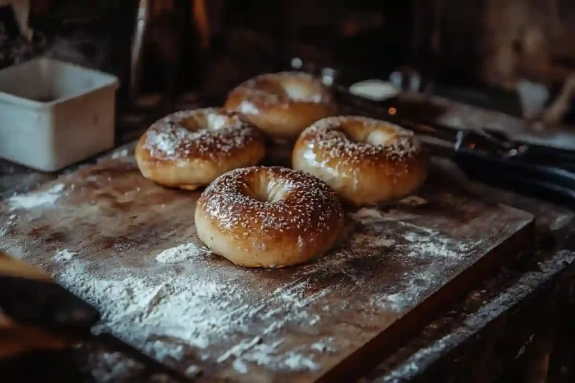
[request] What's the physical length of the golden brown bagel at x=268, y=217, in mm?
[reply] approx. 103 millimetres
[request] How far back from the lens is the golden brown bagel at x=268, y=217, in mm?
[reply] approx. 739 millimetres
